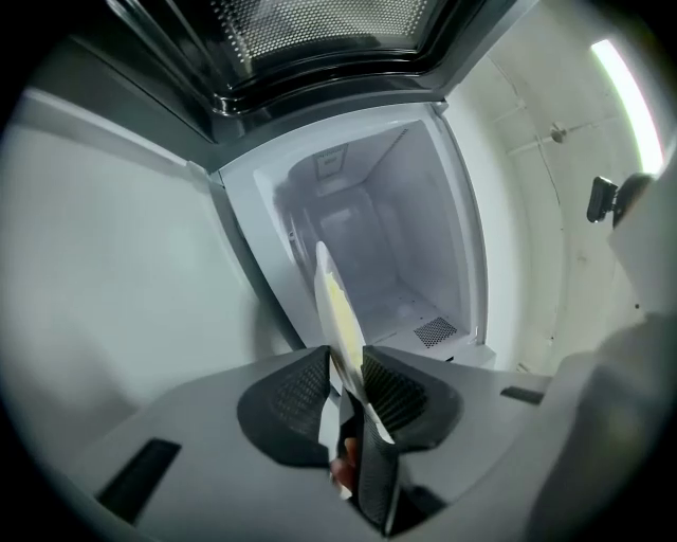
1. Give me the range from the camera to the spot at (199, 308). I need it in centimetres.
The camera is 7.8 centimetres from the spot at (199, 308).
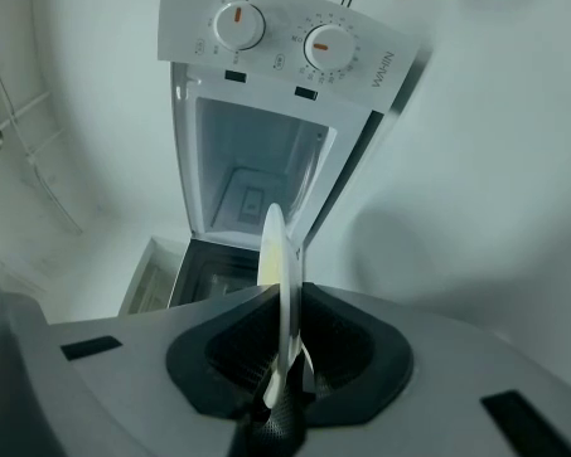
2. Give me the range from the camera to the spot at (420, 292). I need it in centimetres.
The camera is 12.6 centimetres from the spot at (420, 292).
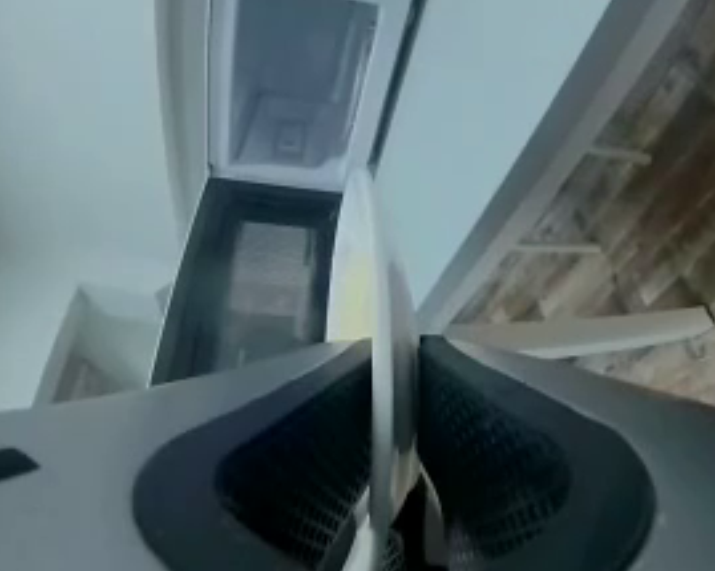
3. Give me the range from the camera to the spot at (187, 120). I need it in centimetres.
The camera is 172.3 centimetres from the spot at (187, 120).
